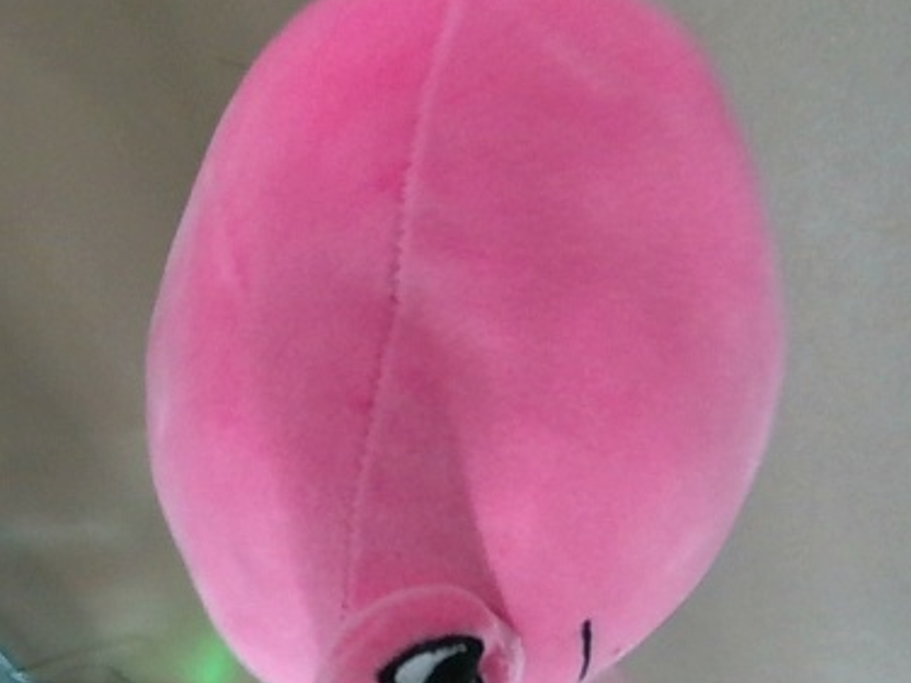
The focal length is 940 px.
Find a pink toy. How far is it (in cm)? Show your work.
Pixel: (466, 337)
Opposite edges: (159, 302), (662, 618)
Size in pixels = √((662 − 159)² + (618 − 302)²) = 594 px
True size ≈ 12.1 cm
Depth = focal length × true size / size in pixels = 940 × 12.1 / 594 = 19.1 cm
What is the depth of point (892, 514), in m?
0.635
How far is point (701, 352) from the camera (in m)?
0.187
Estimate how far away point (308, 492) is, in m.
0.170
